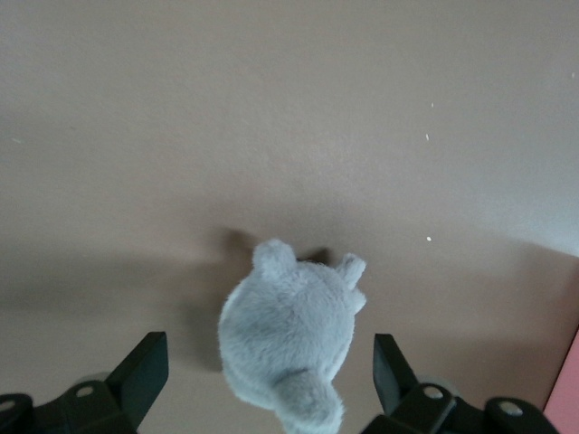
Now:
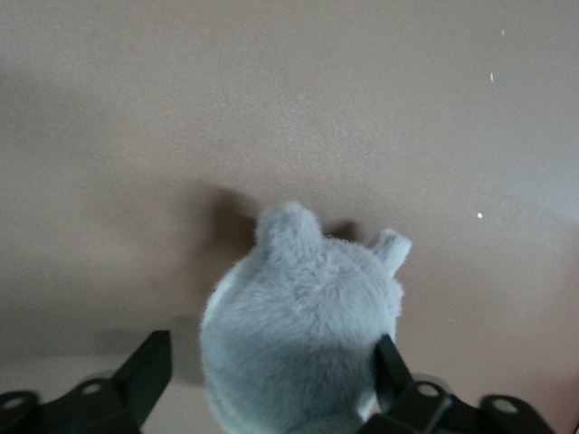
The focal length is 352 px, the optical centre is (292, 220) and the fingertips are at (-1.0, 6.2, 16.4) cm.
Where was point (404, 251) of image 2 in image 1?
[360, 269]
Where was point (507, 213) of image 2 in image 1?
[452, 236]
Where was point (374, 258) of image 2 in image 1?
[336, 274]
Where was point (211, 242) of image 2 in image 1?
[223, 260]
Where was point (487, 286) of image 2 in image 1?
[440, 292]
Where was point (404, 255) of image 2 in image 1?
[361, 271]
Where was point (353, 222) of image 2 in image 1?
[326, 249]
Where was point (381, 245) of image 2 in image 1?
[343, 265]
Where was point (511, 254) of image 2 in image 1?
[459, 267]
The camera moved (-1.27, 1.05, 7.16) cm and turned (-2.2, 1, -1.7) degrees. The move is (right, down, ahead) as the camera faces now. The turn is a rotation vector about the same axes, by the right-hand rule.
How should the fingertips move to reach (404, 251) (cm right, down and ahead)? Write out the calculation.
Same point in image 1: (360, 269)
Lens distortion: small
Corrected for the turn = (360, 269) rotated by (2.2, -1, 1.7) degrees = (352, 257)
Shift in x = 352 - 404 = -52 px
Pixels from centre = 352 - 292 = 60 px
Depth = (focal length · move right - pixels from centre · move ahead) / shift = (352 · (-1.27) - 60 · 7.16) / (-52) = (-447.04 - 429.6) / (-52) = -876.64 / (-52) = 16.9 cm
Right of the camera = (x - centre x) · depth / focal length = (404 - 292) · 16.9 / 352 = 5.4 cm
Down from the camera = (y - centre y) · depth / focal length = (251 - 220) · 16.9 / 352 = 1.5 cm
From the fingertips = (right, down, depth) - fingertips = (5.4, 1.5, 16.9) - (-1.0, 6.2, 16.4) = (6.4, -4.7, 0.5) cm
Would the fingertips close on that exact spot? no
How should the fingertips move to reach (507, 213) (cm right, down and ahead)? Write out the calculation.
Same point in image 1: (452, 236)
Lens distortion: small
Corrected for the turn = (452, 236) rotated by (2.2, -1, 1.7) degrees = (444, 227)
Shift in x = 444 - 507 = -63 px
Pixels from centre = 444 - 292 = 152 px
Depth = (focal length · move right - pixels from centre · move ahead) / shift = (352 · (-1.27) - 152 · 7.16) / (-63) = (-447.04 - 1088.32) / (-63) = -1535.36 / (-63) = 24.4 cm
Right of the camera ≈ 15.1 cm
Down from the camera ≈ -0.5 cm
From the fingertips = (right, down, depth) - fingertips = (15.1, -0.5, 24.4) - (-1.0, 6.2, 16.4) = (16.1, -6.7, 8.0) cm
Would the fingertips close on that exact spot? no
